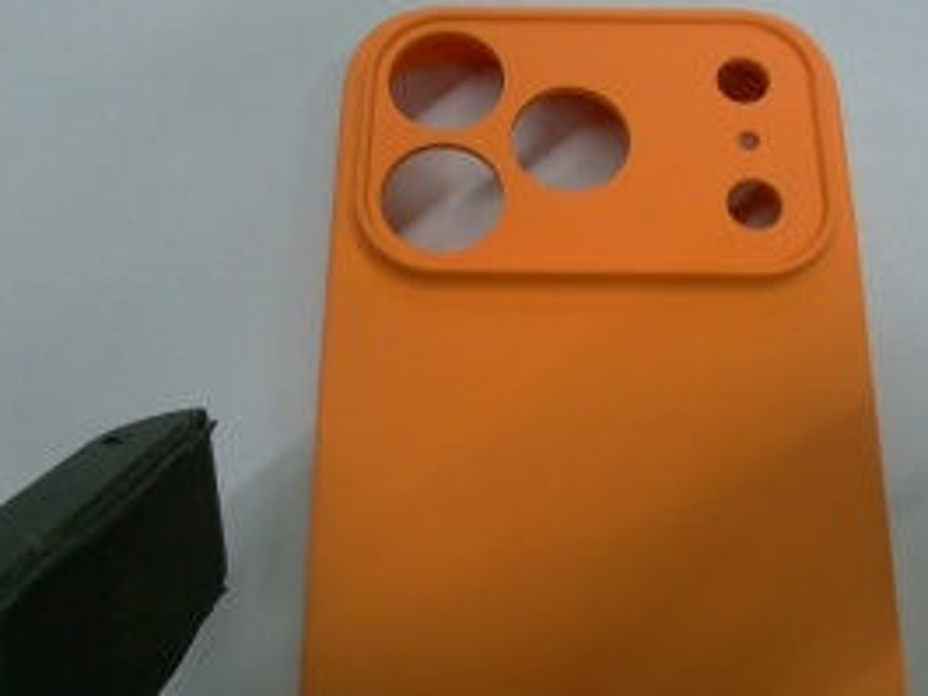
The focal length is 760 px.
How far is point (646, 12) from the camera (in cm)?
11.3
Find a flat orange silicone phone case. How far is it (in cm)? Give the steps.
Pixel: (607, 477)
Edge pixels: (320, 409), (873, 409)
Size in the image = 873 - 320 = 553 px
Real size ≈ 7.3 cm
Distance = focal length * real size / size in the image = 760 * 7.3 / 553 = 10.0 cm
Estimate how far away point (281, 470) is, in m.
0.108
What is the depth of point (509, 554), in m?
0.096
